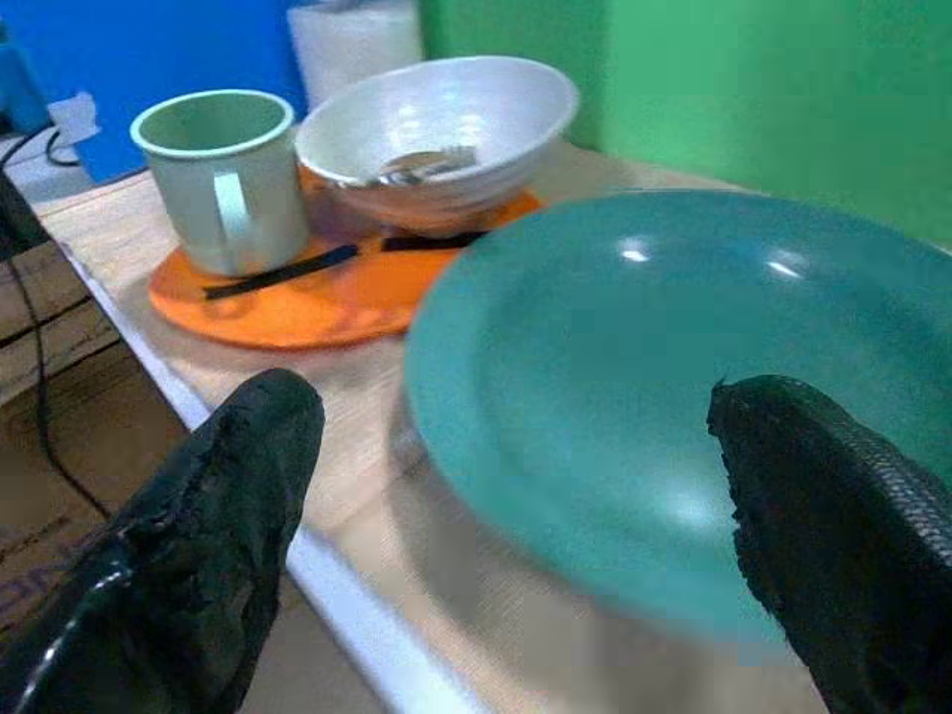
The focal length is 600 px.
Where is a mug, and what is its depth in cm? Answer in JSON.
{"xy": [216, 216], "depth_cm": 30.0}
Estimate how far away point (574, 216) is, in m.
0.297
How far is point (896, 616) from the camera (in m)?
0.060
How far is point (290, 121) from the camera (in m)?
0.310
